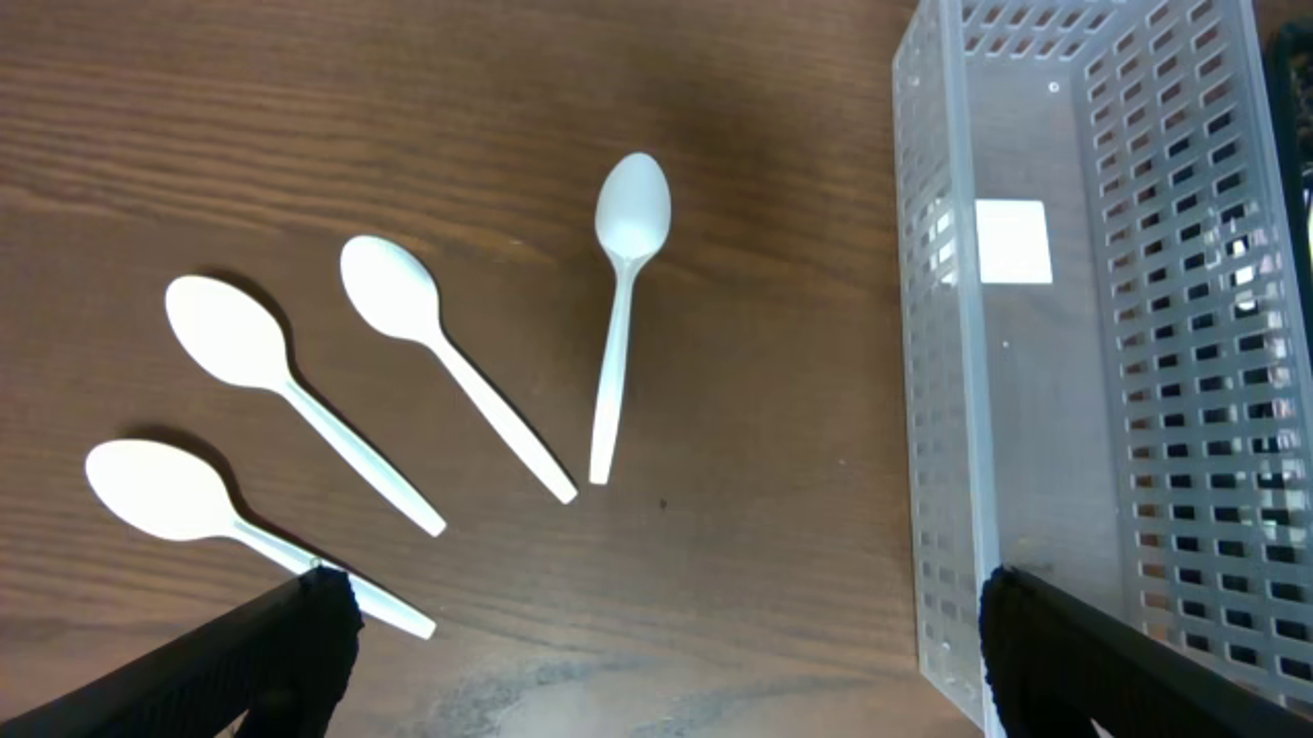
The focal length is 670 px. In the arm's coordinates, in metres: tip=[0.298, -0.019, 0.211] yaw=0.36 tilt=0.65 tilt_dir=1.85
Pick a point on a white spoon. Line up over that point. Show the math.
White spoon: at (390, 283)
Going straight down, the gripper lands at: (629, 534)
Gap right in the image ≈ -0.118 m
Gap up in the image ≈ 0.117 m
Image right, in the arm's axes = (cos(yaw), sin(yaw)) = (cos(0.36), sin(0.36)) = (0.936, 0.352)
Image up, in the arm's axes = (-sin(yaw), cos(yaw)) = (-0.352, 0.936)
Move = gap right × image right + gap up × image up = -0.118 × (0.936, 0.352) + 0.117 × (-0.352, 0.936) = (-0.152, 0.068) m
Goal = tip + move = (0.298, -0.019) + (-0.152, 0.068) = (0.146, 0.049) m
Distance to move = √((-0.152)² + 0.068²) = 0.167 m
Lined up already (within 0.02 m)? 0.167 ≥ 0.02, so no
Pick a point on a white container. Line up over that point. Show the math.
White container: at (1110, 411)
Going straight down, the gripper lands at: (629, 534)
Gap right in the image ≈ 0.240 m
Gap up in the image ≈ 0.061 m
Image right, in the arm's axes = (cos(yaw), sin(yaw)) = (cos(0.36), sin(0.36)) = (0.936, 0.352)
Image up, in the arm's axes = (-sin(yaw), cos(yaw)) = (-0.352, 0.936)
Move = gap right × image right + gap up × image up = 0.240 × (0.936, 0.352) + 0.061 × (-0.352, 0.936) = (0.203, 0.142) m
Goal = tip + move = (0.298, -0.019) + (0.203, 0.142) = (0.501, 0.123) m
Distance to move = √(0.203² + 0.142²) = 0.248 m
Lined up already (within 0.02 m)? 0.248 ≥ 0.02, so no
